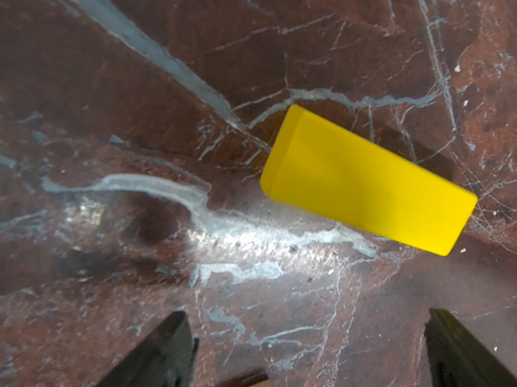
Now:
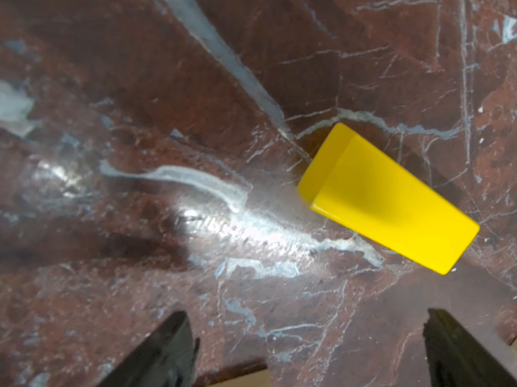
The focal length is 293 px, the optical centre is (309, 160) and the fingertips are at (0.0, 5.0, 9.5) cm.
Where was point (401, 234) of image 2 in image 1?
[389, 219]
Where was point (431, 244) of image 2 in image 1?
[426, 225]
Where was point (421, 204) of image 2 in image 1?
[406, 183]
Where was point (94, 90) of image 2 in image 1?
[19, 106]
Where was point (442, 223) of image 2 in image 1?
[435, 201]
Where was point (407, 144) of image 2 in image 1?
[378, 118]
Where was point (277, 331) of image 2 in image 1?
[271, 338]
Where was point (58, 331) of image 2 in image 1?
[33, 359]
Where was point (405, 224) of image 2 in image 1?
[391, 207]
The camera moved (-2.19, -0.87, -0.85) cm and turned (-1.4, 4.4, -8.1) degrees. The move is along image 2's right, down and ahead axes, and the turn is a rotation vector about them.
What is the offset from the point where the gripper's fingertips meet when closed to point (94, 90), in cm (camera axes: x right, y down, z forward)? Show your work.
Same point in image 1: (19, 106)
Lens distortion: small
Corrected for the turn = (19, 106) rotated by (1.4, -4.4, 8.1) degrees = (-19, 48)
Disparity in x = -19 − 94 = -113 px
Pixels from centre = -19 − 309 = -328 px
Depth = (focal length × move right − pixels from centre × move ahead) ÷ disparity = (293 × (-2.19) − (-328) × (-0.85)) ÷ (-113) = (-641.67 − 278.8) ÷ (-113) = -920.47 ÷ (-113) = 8.1 cm
Right of the camera = (x − centre x) × depth ÷ focal length = (94 − 309) × 8.1 ÷ 293 = -5.9 cm
Down from the camera = (y − centre y) × depth ÷ focal length = (90 − 160) × 8.1 ÷ 293 = -1.9 cm
Offset = (right, down, depth) − fingertips = (-5.9, -1.9, 8.1) − (0.0, 5.0, 9.5) = (-5.9, -6.9, -1.4) cm
Is that point where the fingertips would close? no
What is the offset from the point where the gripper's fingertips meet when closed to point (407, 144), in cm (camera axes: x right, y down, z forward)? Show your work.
Same point in image 1: (378, 118)
Lens distortion: small
Corrected for the turn = (378, 118) rotated by (1.4, -4.4, 8.1) degrees = (361, 120)
Disparity in x = 361 − 407 = -46 px
Pixels from centre = 361 − 309 = 52 px
Depth = (focal length × move right − pixels from centre × move ahead) ÷ disparity = (293 × (-2.19) − 52 × (-0.85)) ÷ (-46) = (-641.67 − (-44.2)) ÷ (-46) = -597.47 ÷ (-46) = 13.0 cm
Right of the camera = (x − centre x) × depth ÷ focal length = (407 − 309) × 13.0 ÷ 293 = 4.3 cm
Down from the camera = (y − centre y) × depth ÷ focal length = (144 − 160) × 13.0 ÷ 293 = -0.7 cm
Offset = (right, down, depth) − fingertips = (4.3, -0.7, 13.0) − (0.0, 5.0, 9.5) = (4.3, -5.7, 3.5) cm
Is that point where the fingertips would close? no
